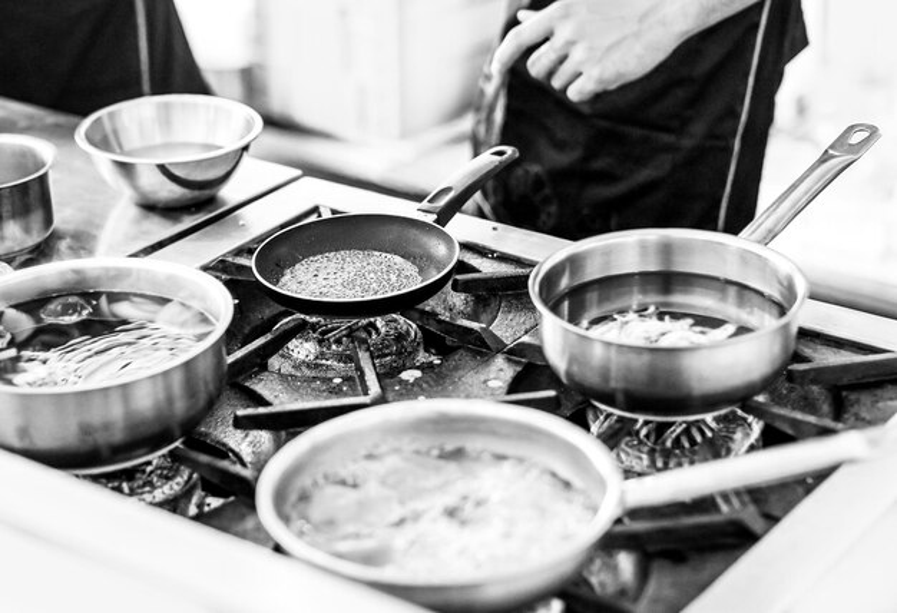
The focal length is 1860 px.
In this photo, of the small metal bowl near (169, 146) and the frying pan handle near (758, 469), the more distant one is the small metal bowl.
Pixel (181, 79) lies at a distance from the frying pan handle near (758, 469) of about 4.5 feet.
The saucepan with liquid near (681, 305) sits 5.1 feet from the camera.
In the comparison between pixel (844, 322) and pixel (671, 171), the closer to the camera is pixel (844, 322).
The direct distance between the saucepan with liquid near (681, 305) and the small metal bowl near (169, 146) works out to 2.2 feet.
The depth of pixel (566, 285) is 5.1 feet.
